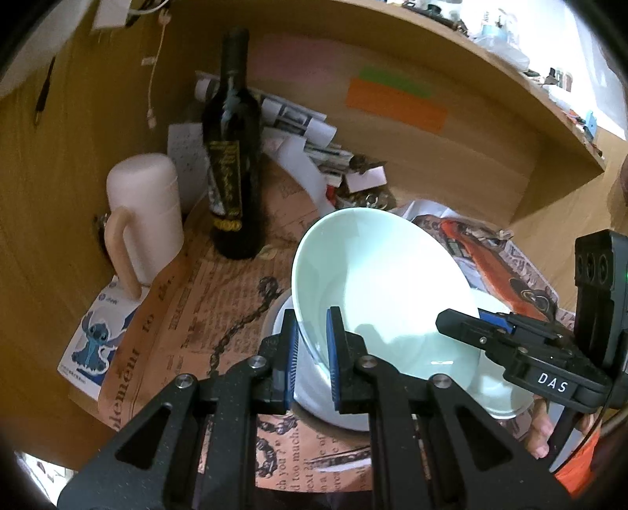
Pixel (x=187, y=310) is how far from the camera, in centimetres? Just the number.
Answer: 24.5
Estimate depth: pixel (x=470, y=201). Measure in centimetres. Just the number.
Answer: 49.4
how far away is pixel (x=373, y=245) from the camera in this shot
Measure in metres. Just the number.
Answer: 0.183
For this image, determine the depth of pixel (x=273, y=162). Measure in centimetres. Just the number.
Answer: 28.3
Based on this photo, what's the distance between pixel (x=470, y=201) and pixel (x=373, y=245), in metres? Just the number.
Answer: 0.475
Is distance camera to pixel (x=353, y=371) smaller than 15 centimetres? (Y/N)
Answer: Y.
